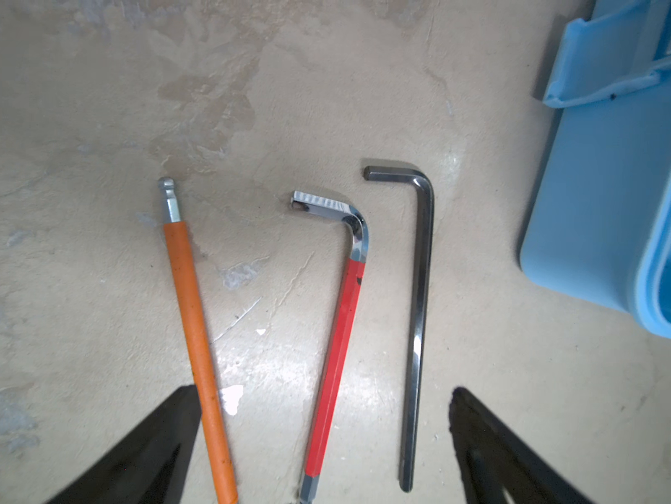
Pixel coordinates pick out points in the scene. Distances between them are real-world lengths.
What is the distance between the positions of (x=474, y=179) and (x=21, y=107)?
0.25m

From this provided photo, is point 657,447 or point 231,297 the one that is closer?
point 231,297

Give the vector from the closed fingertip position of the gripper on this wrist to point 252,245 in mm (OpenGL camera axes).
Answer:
(-43, 52, -66)

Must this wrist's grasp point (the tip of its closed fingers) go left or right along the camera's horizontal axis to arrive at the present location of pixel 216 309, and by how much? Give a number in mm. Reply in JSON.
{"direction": "left", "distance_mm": 64}

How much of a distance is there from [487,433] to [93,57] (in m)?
0.22

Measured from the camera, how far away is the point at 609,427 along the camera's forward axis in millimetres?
247

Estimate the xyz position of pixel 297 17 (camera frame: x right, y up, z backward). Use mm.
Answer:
(-21, 122, -153)

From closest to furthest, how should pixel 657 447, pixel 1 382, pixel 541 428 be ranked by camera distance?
pixel 1 382
pixel 541 428
pixel 657 447

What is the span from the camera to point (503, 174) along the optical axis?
195mm

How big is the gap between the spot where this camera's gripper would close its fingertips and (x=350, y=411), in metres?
0.11

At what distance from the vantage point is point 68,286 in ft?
0.46

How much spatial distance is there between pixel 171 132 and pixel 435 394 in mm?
224

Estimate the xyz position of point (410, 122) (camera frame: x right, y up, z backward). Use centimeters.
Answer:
(4.6, 7.6, -17.5)

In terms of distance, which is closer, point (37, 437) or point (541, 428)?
point (37, 437)

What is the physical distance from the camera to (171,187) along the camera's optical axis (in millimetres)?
140

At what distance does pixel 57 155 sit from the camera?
133 mm

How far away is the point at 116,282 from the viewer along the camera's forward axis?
5.76 inches

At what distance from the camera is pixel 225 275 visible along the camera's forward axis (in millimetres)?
159

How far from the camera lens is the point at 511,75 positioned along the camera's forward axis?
0.19 m

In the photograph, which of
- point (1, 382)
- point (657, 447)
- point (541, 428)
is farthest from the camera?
point (657, 447)

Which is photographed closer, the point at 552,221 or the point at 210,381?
the point at 210,381

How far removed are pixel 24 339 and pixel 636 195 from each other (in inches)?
12.23

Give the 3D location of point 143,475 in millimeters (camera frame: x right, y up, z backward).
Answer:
(-47, -51, -68)

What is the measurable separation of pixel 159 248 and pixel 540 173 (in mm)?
249

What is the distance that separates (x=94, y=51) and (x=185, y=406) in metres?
0.16

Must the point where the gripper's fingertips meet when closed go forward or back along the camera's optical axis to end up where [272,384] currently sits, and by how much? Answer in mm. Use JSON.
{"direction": "forward", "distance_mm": 78}

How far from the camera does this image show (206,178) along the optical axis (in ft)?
0.50
